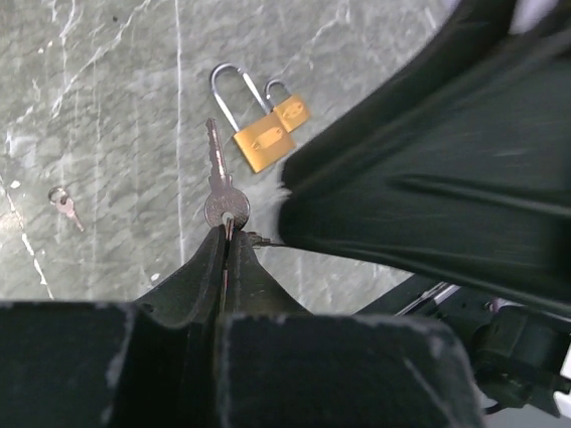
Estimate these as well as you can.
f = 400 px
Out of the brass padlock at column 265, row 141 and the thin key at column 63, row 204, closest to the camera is the thin key.
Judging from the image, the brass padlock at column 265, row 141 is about 12 cm long.
